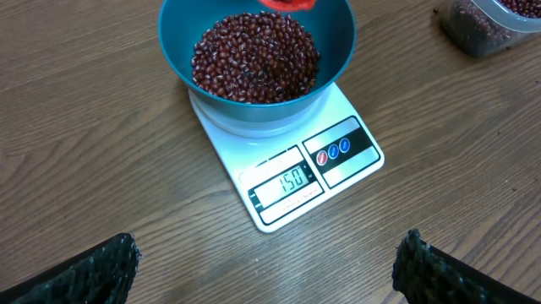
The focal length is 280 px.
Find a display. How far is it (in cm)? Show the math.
Pixel: (292, 180)
Edges: (259, 199), (304, 173)
Apparent span = √((304 - 259)² + (199 - 173)²) = 52 px
Physical span ≈ 5.1 cm
Depth = focal length · physical span / apparent span = 280 · 5.1 / 52 = 27.5 cm
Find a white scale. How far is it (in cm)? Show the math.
Pixel: (296, 157)
Edges: (224, 166), (345, 96)
Apparent span = √((345 - 224)² + (166 - 96)²) = 140 px
Physical span ≈ 15.0 cm
Depth = focal length · physical span / apparent span = 280 · 15.0 / 140 = 30.0 cm
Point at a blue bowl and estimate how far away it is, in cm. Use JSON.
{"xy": [188, 17], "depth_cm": 25.8}
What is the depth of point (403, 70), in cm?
34.7
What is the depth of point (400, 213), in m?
0.281
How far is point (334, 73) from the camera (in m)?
0.243
